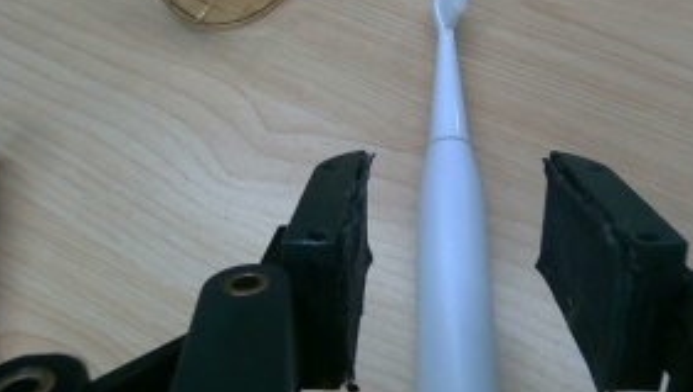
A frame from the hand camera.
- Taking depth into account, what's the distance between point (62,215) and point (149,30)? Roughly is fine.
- 10 centimeters
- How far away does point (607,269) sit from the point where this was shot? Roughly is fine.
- 7 centimeters
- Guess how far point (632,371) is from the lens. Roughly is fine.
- 7 centimeters
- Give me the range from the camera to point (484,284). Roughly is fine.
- 17 centimeters
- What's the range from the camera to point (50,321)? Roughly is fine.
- 22 centimeters
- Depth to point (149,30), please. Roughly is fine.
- 27 centimeters
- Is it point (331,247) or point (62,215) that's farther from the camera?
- Point (62,215)
